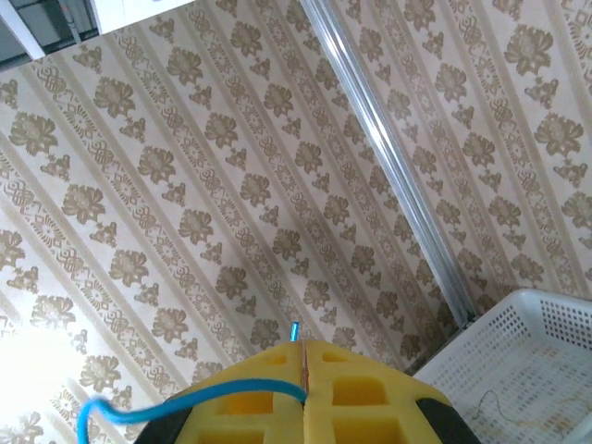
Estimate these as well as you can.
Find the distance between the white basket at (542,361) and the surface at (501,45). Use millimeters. 590 millimeters
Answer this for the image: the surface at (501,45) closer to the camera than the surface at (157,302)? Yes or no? yes
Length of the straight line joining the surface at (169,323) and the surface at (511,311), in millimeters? 696 millimeters
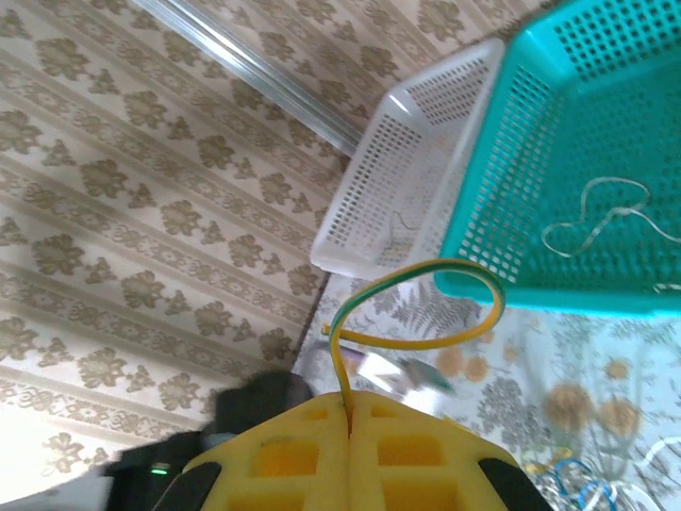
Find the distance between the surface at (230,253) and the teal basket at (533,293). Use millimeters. 596 millimeters
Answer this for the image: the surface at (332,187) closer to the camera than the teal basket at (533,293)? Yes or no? no
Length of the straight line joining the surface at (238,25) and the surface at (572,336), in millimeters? 720 millimeters
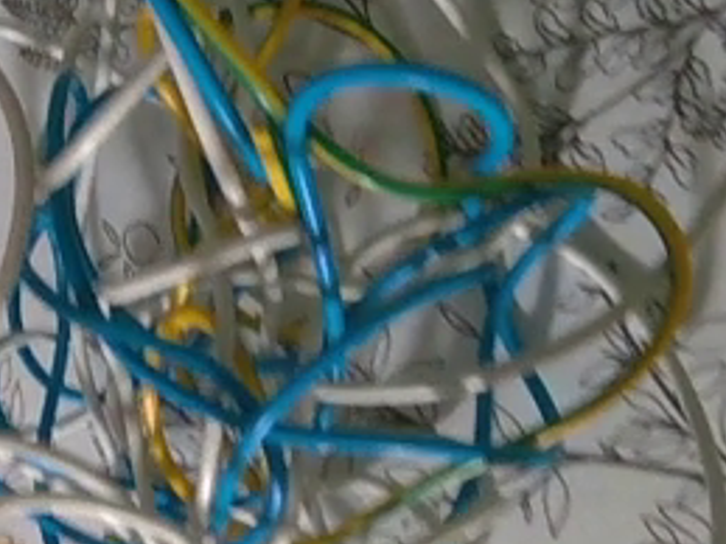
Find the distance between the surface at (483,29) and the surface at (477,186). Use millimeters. 23 millimeters
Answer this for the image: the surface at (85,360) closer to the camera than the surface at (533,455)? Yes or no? no
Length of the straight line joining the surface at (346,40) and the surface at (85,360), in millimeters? 53 millimeters
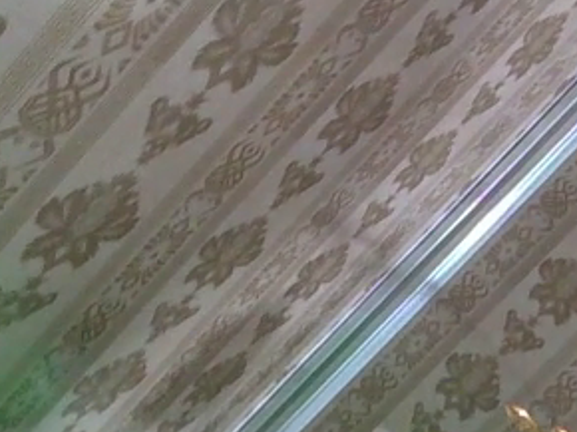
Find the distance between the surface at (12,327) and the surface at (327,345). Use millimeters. 400 millimeters
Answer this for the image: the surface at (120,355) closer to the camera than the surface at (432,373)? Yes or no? yes
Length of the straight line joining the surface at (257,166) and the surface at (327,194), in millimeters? 99 millimeters
